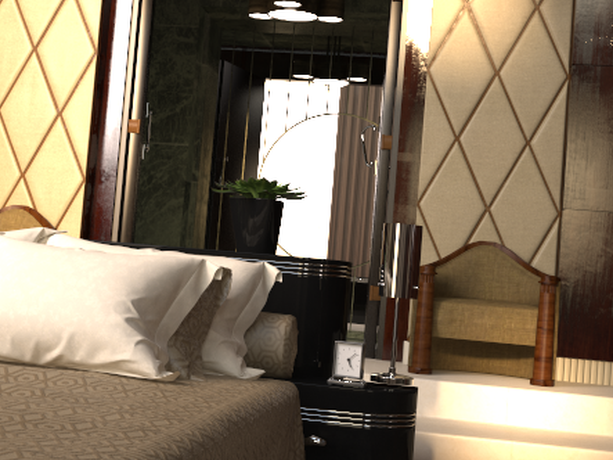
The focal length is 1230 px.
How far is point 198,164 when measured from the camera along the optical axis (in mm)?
7234

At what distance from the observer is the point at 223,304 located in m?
2.84

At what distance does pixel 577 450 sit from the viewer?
4.05 meters

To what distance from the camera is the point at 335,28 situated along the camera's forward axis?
7310 mm

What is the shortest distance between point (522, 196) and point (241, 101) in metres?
2.57

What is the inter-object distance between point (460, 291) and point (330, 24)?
2577 millimetres

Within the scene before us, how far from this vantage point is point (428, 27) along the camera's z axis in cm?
550

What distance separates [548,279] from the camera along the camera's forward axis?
4.76 meters

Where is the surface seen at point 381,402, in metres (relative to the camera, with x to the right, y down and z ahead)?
(0.17, 0.40, 2.87)

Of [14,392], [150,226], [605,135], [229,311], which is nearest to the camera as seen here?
[14,392]

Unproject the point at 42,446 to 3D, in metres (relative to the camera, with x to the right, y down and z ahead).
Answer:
(-0.32, 0.26, 1.47)

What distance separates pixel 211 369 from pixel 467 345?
2613 mm

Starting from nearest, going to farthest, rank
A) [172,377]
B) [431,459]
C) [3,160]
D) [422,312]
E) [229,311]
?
[172,377] < [229,311] < [431,459] < [422,312] < [3,160]

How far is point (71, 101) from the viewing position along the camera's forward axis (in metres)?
5.55

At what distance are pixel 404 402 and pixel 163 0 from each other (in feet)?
15.5

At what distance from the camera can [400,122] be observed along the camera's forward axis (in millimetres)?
5498

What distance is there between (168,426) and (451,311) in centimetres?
316

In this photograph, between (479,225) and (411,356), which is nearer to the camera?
(411,356)

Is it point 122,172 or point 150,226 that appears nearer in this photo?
point 122,172

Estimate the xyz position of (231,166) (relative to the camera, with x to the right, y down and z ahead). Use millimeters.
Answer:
(-453, -381, 7398)

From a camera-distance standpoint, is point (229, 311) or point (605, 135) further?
point (605, 135)

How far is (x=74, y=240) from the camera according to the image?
3.03 meters

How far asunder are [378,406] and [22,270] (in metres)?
0.89
